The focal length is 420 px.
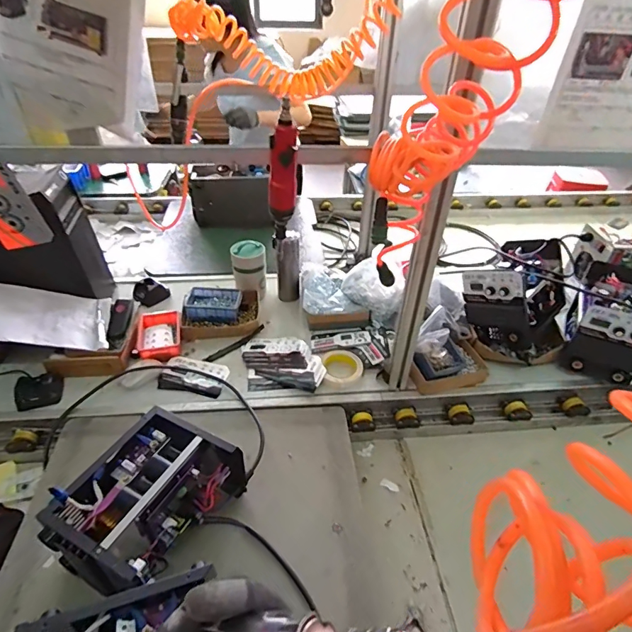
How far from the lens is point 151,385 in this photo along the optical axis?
95.0cm

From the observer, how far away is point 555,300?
1.07 m

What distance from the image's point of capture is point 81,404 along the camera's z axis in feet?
2.95

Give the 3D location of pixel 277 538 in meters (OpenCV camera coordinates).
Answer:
(-0.069, 0.395, 0.742)

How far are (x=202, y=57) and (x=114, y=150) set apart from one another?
52.10 inches

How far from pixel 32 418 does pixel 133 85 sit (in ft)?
2.37

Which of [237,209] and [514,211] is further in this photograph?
[514,211]

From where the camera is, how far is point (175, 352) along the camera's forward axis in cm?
100.2

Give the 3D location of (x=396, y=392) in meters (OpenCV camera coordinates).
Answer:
(0.187, 0.177, 0.969)

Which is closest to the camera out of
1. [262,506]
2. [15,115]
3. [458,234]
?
[15,115]

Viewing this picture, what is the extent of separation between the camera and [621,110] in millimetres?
616

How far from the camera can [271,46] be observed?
148.1 centimetres

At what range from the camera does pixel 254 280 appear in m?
1.18

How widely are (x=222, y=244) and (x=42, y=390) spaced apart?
72.6cm

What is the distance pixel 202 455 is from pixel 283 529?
20.1 cm

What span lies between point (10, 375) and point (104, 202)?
0.97 m

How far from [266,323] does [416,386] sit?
1.416ft

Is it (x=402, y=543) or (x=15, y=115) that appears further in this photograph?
(x=402, y=543)

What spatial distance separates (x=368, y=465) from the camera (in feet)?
3.01

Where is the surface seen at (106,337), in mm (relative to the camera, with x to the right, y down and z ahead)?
(-510, 53, 1018)

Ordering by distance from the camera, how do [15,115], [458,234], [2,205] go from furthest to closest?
[458,234] → [2,205] → [15,115]

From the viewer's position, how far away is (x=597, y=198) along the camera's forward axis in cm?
195.4

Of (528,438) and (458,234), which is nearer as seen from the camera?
(528,438)
